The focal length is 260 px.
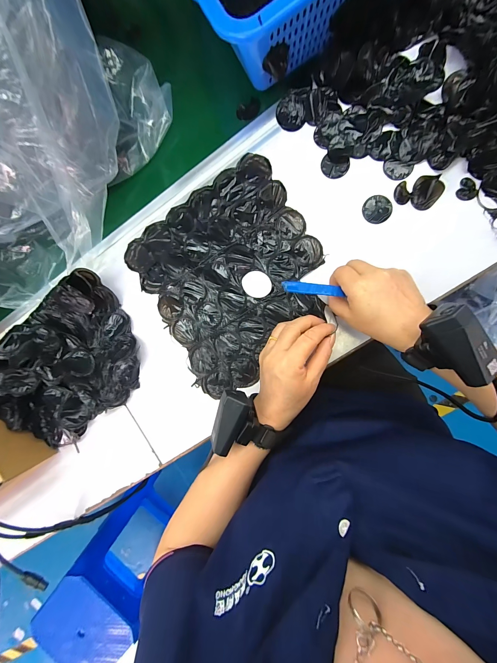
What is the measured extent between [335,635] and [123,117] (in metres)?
0.562

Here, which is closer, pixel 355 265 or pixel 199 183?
pixel 355 265

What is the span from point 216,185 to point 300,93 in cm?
15.4

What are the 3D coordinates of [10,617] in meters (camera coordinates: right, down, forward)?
(-1.125, 1.354, 1.226)

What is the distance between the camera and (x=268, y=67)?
312 mm

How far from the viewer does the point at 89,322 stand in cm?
39.1

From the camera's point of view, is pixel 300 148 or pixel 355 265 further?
pixel 300 148

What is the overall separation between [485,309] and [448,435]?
0.459 m

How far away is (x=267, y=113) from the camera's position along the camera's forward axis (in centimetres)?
35.7

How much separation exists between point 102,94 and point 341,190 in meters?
0.307

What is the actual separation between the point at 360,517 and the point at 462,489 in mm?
74

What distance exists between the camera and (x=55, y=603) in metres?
0.743

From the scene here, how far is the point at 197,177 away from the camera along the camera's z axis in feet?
1.217

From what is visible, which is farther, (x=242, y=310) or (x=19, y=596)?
(x=19, y=596)

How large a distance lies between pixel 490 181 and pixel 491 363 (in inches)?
9.69

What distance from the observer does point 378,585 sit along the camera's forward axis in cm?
16.6

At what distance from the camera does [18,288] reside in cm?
40.5

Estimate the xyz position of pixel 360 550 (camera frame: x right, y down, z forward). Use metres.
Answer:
(0.077, 0.150, 0.177)

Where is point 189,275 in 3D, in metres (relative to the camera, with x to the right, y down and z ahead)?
(-0.085, -0.081, 0.376)

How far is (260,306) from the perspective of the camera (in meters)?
0.364

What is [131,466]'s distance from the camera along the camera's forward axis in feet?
1.663

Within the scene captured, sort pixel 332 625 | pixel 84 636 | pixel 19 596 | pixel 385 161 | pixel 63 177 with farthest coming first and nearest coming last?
pixel 19 596 > pixel 84 636 > pixel 385 161 > pixel 63 177 > pixel 332 625

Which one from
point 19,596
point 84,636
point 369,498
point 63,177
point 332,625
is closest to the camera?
point 332,625
